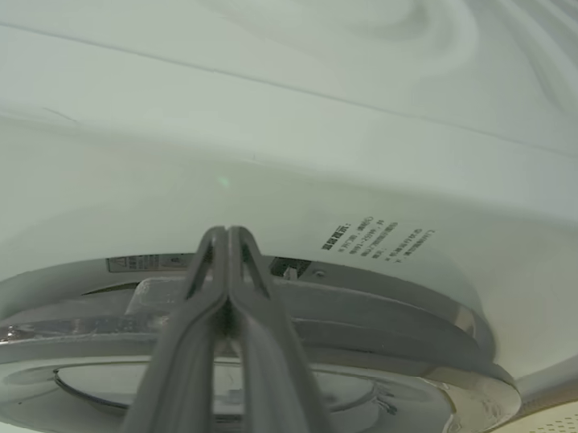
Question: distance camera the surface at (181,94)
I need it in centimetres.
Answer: 14.8 centimetres

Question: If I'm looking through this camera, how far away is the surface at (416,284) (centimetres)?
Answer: 21.9 centimetres

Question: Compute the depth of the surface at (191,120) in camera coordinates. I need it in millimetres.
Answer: 143 millimetres

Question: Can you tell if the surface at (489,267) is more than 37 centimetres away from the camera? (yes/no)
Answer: No

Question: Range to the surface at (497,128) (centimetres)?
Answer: 22.6 centimetres

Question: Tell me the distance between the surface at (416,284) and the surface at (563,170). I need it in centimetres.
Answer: 9.3 centimetres

